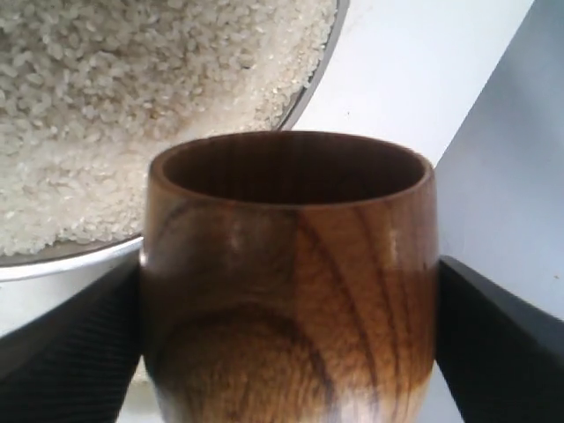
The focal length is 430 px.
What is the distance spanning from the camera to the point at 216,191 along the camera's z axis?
0.132 metres

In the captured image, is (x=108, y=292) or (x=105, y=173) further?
(x=105, y=173)

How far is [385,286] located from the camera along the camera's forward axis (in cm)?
8.3

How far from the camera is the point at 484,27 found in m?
0.371

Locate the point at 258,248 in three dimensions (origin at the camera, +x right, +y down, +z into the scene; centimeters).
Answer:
(-0.4, 1.0, 7.6)

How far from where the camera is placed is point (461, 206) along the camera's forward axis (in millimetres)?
625

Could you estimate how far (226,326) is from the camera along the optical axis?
79mm

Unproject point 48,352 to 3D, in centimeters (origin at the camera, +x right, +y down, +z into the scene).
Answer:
(-3.8, 2.6, 7.2)

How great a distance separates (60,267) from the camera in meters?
0.175

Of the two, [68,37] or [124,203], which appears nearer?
[68,37]

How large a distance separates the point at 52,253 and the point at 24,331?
0.103 meters

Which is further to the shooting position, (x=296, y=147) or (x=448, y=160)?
(x=448, y=160)

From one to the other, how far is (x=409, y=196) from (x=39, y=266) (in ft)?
0.481

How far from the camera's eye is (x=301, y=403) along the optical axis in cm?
7.9

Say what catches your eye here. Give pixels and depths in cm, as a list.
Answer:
- steel plate (319, 66): 20.7 cm

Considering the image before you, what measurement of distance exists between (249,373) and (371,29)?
0.249m

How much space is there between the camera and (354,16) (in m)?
0.261
